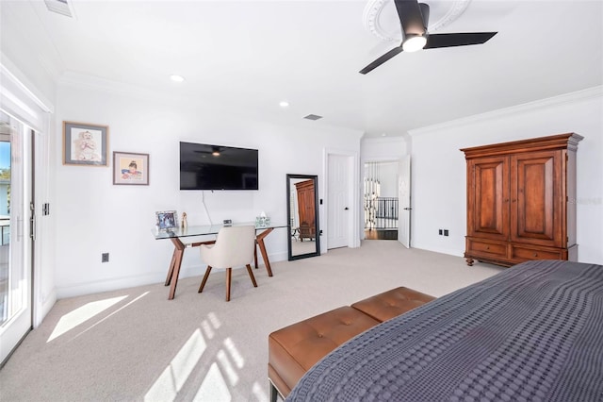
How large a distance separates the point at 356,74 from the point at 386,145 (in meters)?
3.47

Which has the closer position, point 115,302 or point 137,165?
point 115,302

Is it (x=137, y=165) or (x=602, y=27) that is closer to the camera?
(x=602, y=27)

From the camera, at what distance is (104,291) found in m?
2.93

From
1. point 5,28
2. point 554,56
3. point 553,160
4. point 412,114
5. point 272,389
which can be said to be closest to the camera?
point 272,389

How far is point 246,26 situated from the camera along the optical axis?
202 cm

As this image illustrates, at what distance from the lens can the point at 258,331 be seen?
2096mm

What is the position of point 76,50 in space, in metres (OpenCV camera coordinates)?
(-2.08, -1.39, 2.33)

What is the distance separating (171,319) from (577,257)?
16.5 ft

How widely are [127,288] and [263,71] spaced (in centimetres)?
298

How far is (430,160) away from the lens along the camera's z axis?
16.7 ft

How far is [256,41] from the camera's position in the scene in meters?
2.19

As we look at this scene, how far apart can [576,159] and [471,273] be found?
2082mm

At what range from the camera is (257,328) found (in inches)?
84.2

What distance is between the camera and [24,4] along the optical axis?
68.2 inches

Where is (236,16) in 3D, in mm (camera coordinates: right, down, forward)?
(-488, -1392, 1904)

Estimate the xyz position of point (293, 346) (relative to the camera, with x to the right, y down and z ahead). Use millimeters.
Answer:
(-38, 682, 1181)

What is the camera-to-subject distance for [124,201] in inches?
121

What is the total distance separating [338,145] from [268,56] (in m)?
2.85

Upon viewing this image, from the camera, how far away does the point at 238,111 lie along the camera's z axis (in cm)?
385

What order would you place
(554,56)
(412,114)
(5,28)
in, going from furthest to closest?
(412,114), (554,56), (5,28)

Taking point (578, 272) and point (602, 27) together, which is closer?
point (578, 272)

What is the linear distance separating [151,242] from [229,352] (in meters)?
2.07
